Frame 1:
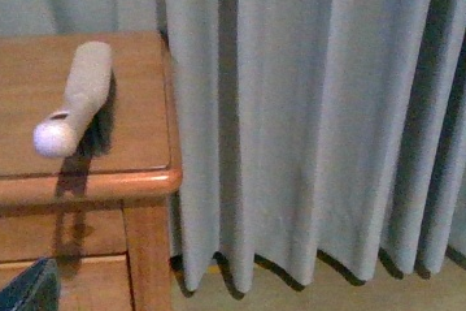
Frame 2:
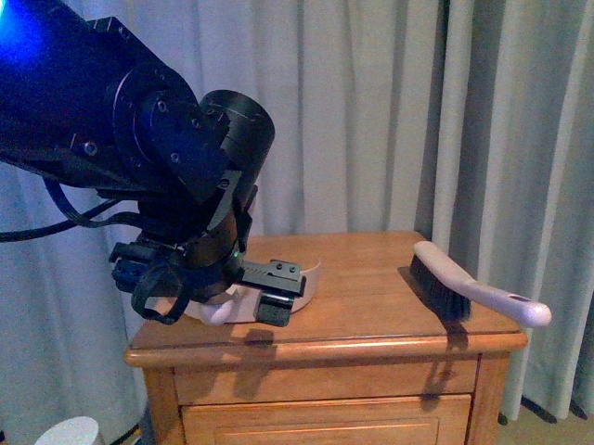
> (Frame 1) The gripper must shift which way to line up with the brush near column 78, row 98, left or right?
It's left for the brush near column 78, row 98.
